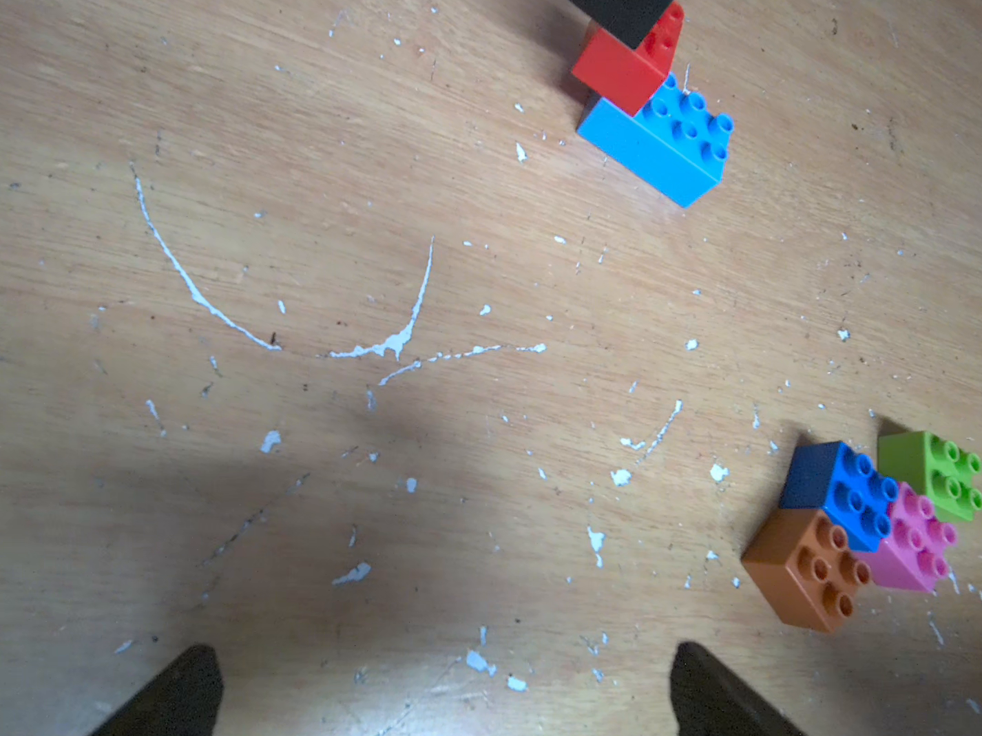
Q: What is the projected distance from the fingertips to the orange brick at 806,572 along the approach direction?
A: 2.6 inches
Q: What is the remaining forward travel for the fingers to reach the green brick at 921,460?
A: 4.6 inches
Q: Which way is the orange brick at 806,572, left or right of the gripper jaws?
A: Right
Q: How deep is the pink brick at 907,563 relative to the fingertips, in the gripper's pointing direction?
A: 3.3 inches
